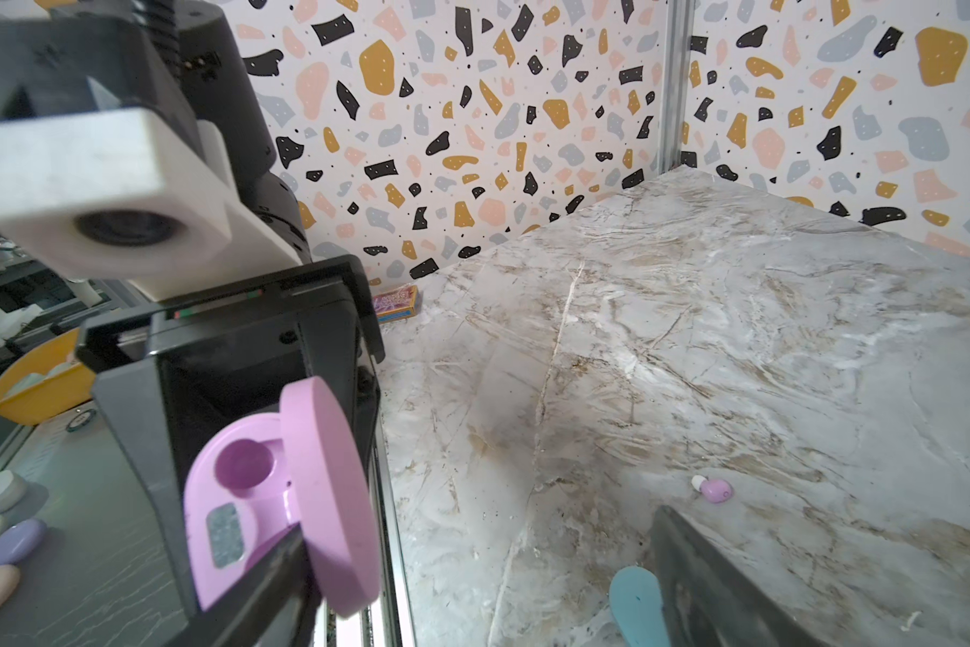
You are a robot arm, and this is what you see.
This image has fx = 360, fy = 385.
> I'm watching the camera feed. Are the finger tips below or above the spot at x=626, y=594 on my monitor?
The finger tips appear above the spot at x=626, y=594 in the image.
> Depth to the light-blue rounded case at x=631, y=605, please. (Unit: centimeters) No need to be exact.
Approximately 24 cm.
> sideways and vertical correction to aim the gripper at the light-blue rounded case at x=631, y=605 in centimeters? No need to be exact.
Slide 10 cm right and 18 cm down.
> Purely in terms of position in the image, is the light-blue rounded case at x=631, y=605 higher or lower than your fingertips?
The light-blue rounded case at x=631, y=605 is lower in the image.
